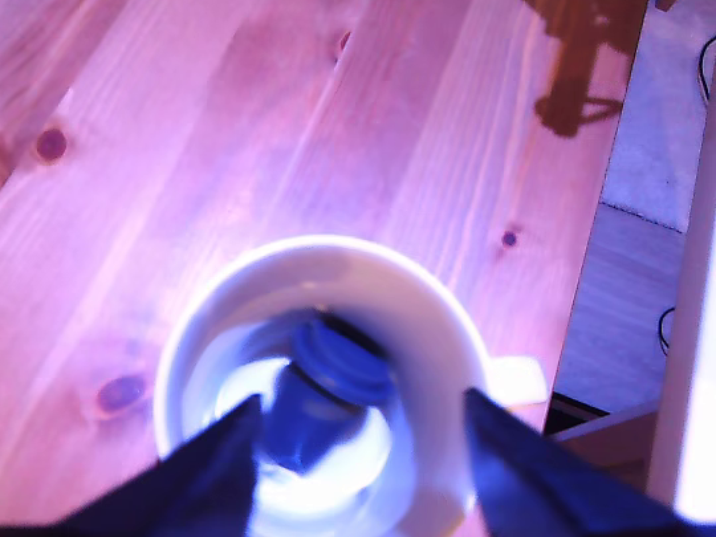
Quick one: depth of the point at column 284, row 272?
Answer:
approx. 16.3 centimetres
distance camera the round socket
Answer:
not in view
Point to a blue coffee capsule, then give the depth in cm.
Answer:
column 321, row 385, 18.8 centimetres
